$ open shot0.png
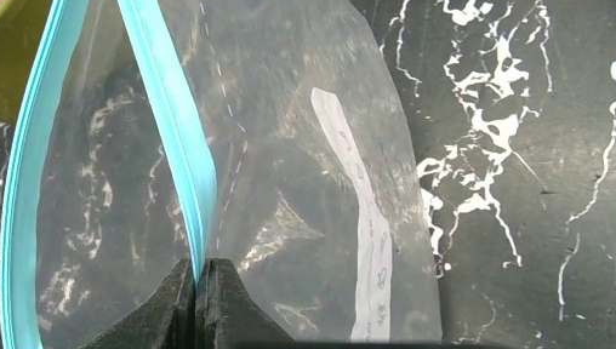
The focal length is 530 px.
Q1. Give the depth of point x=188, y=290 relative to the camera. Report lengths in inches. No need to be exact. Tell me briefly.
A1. About 5 inches from the camera.

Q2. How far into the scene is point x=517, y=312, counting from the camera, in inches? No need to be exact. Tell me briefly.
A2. 14 inches from the camera.

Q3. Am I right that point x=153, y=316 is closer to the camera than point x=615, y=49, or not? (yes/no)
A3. Yes.

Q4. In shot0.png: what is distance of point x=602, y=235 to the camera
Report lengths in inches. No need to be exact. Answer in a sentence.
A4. It's about 13 inches away.

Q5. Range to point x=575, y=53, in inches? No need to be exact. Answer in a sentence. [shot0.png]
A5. The depth is 14 inches.

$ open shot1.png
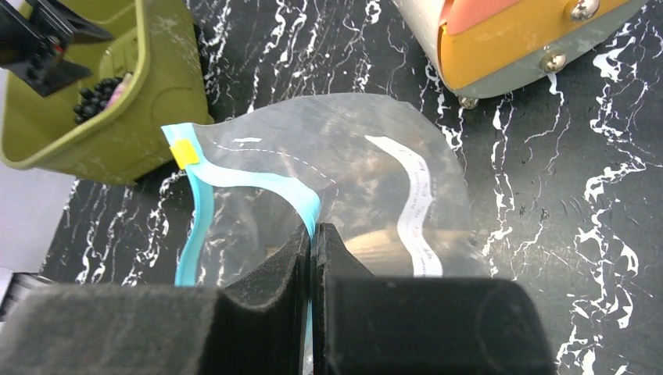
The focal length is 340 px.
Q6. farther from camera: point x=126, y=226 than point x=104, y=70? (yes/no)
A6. No.

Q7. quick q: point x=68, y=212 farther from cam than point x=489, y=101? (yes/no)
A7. Yes.

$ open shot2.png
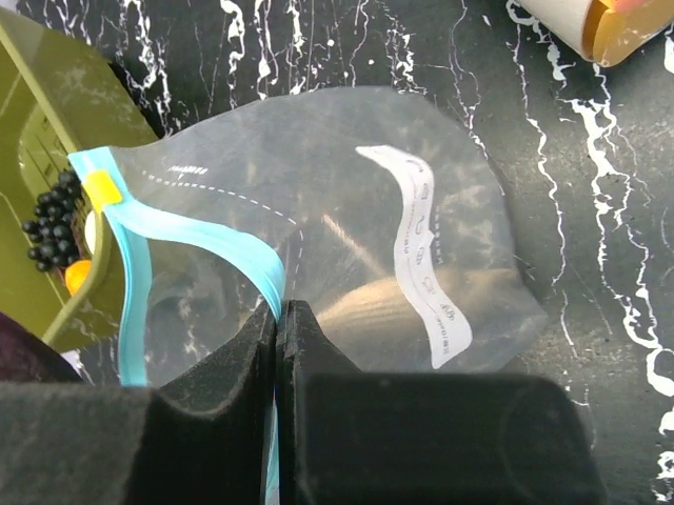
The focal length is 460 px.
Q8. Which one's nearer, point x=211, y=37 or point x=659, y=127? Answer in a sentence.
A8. The closer one is point x=659, y=127.

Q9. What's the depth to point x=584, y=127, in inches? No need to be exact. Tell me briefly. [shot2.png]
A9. Maybe 14 inches.

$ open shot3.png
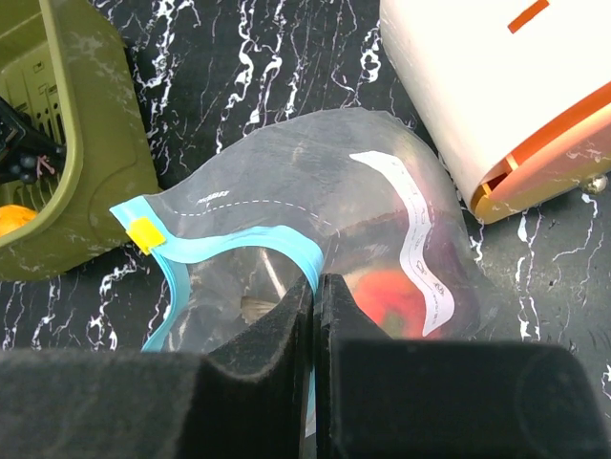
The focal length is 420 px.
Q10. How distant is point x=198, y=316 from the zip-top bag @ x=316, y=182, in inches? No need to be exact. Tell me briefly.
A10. roughly 3 inches

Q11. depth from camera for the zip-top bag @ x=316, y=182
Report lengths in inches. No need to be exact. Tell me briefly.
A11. Roughly 8 inches from the viewpoint.

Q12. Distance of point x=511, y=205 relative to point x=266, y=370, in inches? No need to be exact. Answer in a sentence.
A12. It comes to 11 inches.

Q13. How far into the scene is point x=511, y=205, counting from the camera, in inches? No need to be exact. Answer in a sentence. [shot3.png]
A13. The depth is 11 inches.

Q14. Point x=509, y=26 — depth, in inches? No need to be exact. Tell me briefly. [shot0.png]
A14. Looks like 15 inches.

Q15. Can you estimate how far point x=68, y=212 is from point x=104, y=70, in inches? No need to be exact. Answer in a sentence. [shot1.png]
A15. The distance is about 12 inches.

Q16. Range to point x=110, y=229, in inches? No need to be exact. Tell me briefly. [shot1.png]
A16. Close to 23 inches.

